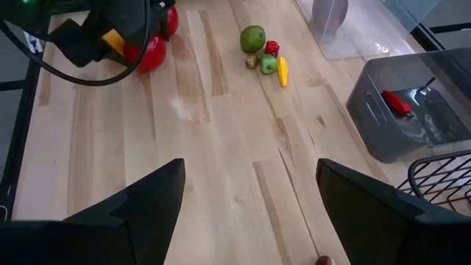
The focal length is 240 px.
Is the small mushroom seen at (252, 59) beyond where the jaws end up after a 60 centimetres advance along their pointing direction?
no

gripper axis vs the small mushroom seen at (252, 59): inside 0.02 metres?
no

